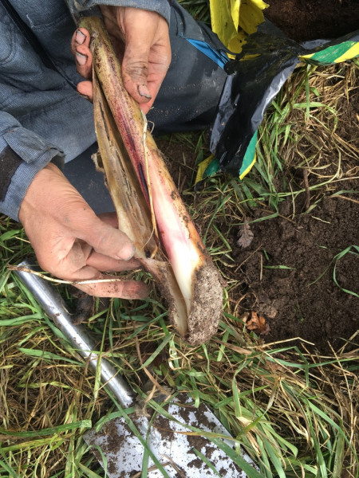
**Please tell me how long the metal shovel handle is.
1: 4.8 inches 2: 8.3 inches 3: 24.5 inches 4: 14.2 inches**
2

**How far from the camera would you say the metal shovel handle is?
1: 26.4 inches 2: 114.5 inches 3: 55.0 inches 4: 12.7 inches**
1

